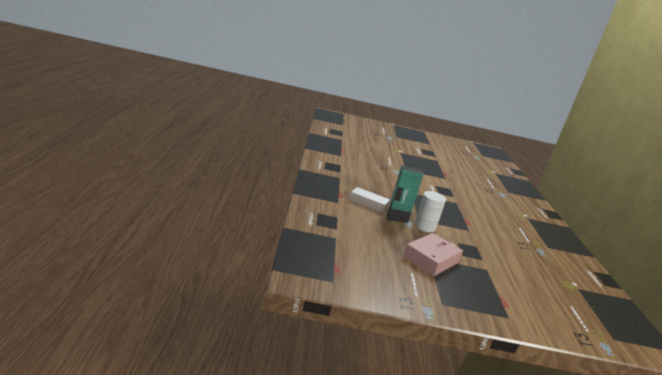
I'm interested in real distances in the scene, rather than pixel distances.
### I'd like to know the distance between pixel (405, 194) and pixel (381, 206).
0.052 m

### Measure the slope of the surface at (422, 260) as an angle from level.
90°

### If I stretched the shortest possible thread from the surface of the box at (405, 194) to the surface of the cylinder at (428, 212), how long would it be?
0.011 m

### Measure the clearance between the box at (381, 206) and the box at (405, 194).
0.006 m

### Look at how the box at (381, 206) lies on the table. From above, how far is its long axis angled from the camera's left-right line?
24°

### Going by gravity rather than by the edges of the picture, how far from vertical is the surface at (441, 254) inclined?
90°

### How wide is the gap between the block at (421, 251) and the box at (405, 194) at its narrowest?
0.065 m

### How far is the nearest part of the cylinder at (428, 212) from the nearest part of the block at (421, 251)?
0.043 m

